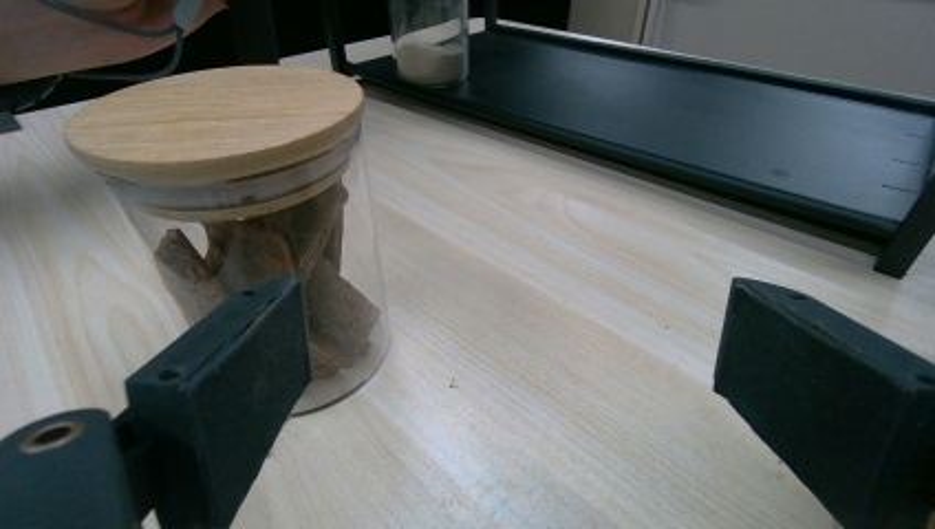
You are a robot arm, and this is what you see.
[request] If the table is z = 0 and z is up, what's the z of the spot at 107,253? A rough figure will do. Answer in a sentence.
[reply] Its height is 0 millimetres.
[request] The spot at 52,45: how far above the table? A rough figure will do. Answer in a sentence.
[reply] It's 71 millimetres up.
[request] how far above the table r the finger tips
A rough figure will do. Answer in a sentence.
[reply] The tips are 55 millimetres up.
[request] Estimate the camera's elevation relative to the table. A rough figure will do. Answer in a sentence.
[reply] It's 129 millimetres up.
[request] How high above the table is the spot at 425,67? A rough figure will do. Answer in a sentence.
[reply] It's 26 millimetres up.
